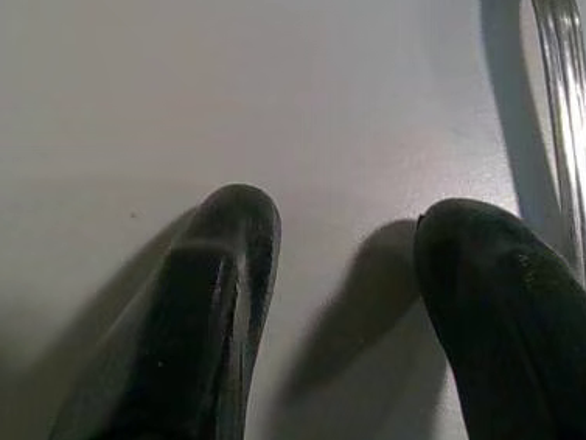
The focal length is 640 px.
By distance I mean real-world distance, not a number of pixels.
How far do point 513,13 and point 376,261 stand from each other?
5.8 cm

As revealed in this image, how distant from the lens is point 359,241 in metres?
0.112

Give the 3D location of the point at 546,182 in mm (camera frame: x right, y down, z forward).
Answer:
(47, -7, 115)

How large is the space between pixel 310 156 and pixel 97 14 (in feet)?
0.166

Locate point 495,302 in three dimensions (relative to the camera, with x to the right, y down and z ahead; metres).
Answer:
(0.023, 0.009, 0.072)

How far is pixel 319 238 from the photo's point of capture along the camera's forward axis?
11.2 cm

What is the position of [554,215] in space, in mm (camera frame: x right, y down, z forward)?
(48, -1, 114)

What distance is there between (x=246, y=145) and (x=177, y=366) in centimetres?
6.0

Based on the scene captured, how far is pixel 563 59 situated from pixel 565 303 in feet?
0.223

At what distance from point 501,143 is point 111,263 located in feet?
0.243

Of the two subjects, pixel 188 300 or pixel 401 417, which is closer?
pixel 188 300

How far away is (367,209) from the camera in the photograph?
11.4 cm

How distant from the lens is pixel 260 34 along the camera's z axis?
12.1cm

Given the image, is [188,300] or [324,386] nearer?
[188,300]

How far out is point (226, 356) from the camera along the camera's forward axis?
6.5cm

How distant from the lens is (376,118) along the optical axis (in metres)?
0.118

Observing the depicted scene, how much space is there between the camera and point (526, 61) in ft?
0.395

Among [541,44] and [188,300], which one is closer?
[188,300]

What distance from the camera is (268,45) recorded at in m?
0.121

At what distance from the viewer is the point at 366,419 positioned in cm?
10.3

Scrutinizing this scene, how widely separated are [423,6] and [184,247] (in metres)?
0.076
